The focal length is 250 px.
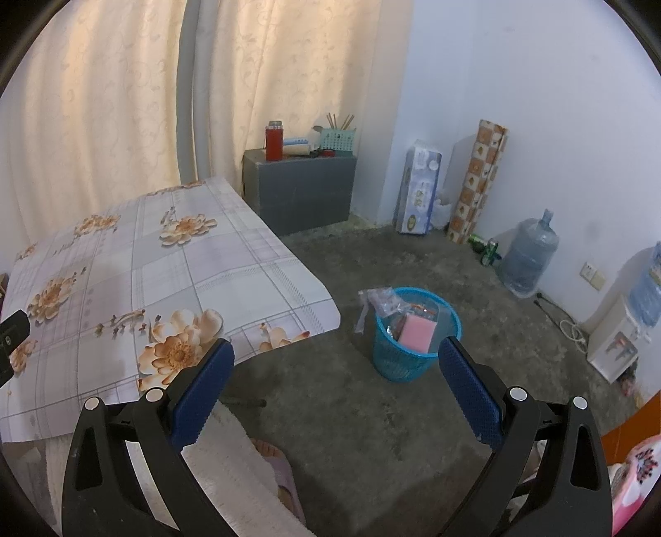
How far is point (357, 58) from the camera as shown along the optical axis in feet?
3.528

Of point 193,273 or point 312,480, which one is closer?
point 193,273

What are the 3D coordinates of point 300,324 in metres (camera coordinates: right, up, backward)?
(-0.039, -0.057, -0.272)

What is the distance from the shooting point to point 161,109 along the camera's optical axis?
0.752 m

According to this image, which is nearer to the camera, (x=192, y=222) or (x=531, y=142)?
(x=192, y=222)

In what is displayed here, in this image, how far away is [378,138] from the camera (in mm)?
1240

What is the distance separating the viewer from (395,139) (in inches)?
46.11

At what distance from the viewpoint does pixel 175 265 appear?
1.048 feet

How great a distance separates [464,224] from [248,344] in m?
1.468

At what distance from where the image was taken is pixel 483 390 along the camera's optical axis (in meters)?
0.069

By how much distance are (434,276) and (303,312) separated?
39.56 inches

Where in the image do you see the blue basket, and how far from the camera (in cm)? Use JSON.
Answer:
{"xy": [417, 351], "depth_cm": 59.3}

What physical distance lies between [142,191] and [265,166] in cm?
61.5

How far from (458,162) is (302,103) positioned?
1055 millimetres

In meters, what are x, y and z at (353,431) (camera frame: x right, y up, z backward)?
(0.044, -0.420, -0.576)

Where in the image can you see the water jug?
(528,256)

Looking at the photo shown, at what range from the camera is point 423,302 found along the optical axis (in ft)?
2.412

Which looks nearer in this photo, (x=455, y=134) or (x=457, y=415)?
(x=457, y=415)

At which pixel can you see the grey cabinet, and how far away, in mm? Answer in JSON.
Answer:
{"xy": [299, 191], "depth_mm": 1181}

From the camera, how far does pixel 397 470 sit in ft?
1.608
